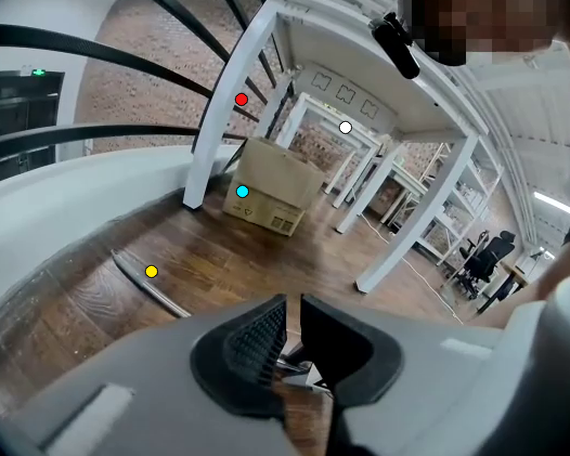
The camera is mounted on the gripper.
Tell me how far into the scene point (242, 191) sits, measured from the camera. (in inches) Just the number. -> 21.9
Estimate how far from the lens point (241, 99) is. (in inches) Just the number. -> 69.8
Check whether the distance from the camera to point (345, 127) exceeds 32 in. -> yes
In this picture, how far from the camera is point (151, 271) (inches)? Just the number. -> 11.4
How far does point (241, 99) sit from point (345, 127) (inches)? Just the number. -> 58.9
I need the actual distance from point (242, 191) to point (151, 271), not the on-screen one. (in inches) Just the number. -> 14.7
